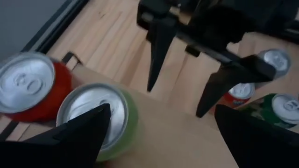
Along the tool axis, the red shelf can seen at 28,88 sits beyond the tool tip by 1.6 cm.
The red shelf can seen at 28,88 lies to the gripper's left.
